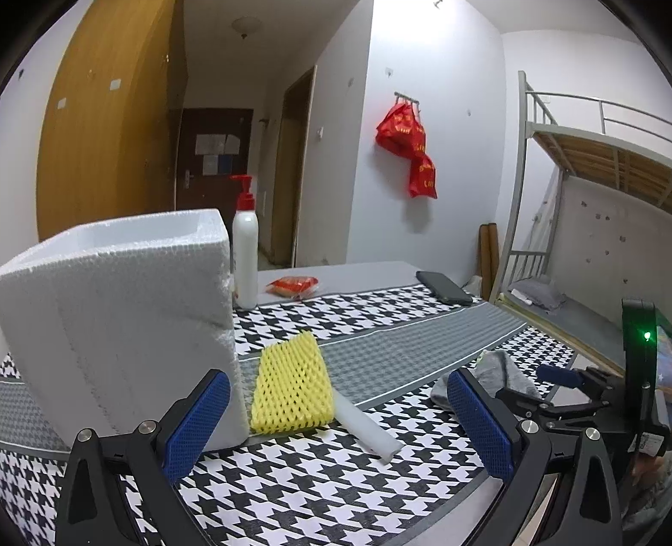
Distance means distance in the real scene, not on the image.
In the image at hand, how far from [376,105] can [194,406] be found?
1.614 metres

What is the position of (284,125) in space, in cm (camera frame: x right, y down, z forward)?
(-54.6, -159.5, 247.6)

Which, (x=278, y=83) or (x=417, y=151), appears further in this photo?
(x=278, y=83)

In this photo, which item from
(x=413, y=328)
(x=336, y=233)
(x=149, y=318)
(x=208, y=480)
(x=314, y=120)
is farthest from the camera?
(x=314, y=120)

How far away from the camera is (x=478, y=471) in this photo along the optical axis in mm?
148

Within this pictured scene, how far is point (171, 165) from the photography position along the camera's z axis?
2.605 metres

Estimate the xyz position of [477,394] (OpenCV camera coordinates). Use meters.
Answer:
(0.052, 0.043, 0.078)

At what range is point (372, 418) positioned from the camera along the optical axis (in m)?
0.212

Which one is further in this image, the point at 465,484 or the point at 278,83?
the point at 278,83

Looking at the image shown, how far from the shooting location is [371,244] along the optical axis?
62.50 inches

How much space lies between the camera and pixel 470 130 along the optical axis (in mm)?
1682

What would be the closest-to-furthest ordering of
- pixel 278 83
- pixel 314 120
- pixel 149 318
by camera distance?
pixel 149 318
pixel 314 120
pixel 278 83

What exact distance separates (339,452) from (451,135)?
2.020 metres

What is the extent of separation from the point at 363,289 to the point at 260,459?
379 mm

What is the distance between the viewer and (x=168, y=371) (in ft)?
0.396

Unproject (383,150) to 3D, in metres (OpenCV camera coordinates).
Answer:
(0.274, -0.721, 1.410)

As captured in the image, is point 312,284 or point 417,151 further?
point 417,151

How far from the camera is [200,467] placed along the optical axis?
0.138 meters

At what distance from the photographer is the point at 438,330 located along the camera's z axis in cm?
37.9

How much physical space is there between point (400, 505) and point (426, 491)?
25mm

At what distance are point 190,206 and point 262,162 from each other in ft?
3.885

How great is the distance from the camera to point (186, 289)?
115 mm

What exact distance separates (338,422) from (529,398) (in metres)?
0.163
